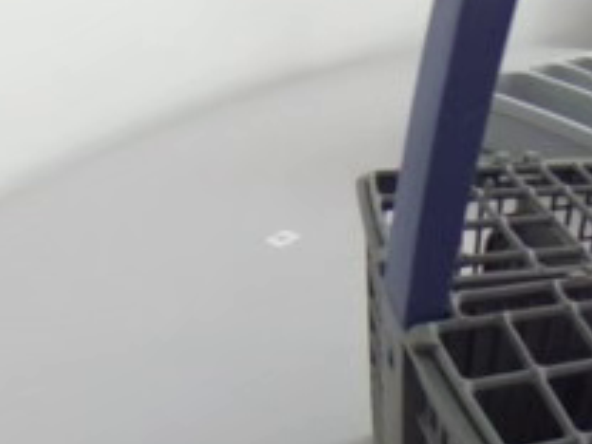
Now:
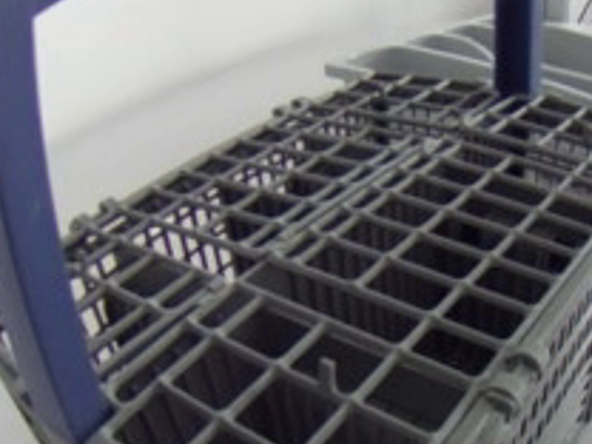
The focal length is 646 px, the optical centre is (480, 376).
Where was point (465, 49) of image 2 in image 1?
[588, 84]
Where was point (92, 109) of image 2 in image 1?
[186, 92]
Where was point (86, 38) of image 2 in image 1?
[186, 19]
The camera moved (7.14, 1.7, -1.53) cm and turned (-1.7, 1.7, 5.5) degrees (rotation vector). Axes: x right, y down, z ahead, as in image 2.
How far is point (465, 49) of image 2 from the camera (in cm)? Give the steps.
Same point in image 1: (588, 84)
Lens distortion: too large to triangulate
Estimated depth ~ 57.3 cm
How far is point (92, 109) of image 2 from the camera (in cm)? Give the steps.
Same point in image 1: (186, 92)
Lens distortion: too large to triangulate
Estimated depth ~ 55.5 cm
